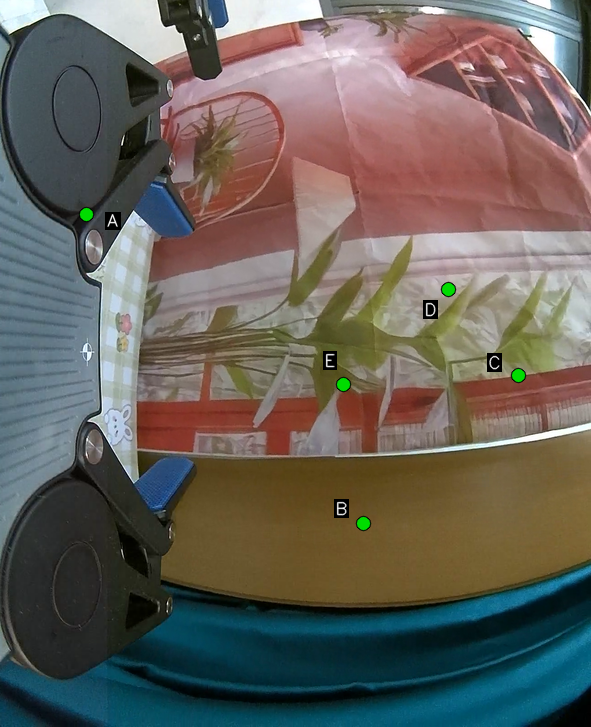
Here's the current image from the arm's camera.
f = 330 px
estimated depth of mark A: 5.6 cm
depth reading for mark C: 50.3 cm
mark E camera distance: 59.4 cm
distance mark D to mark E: 26.1 cm
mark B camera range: 54.8 cm
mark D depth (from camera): 56.0 cm
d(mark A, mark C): 66.3 cm
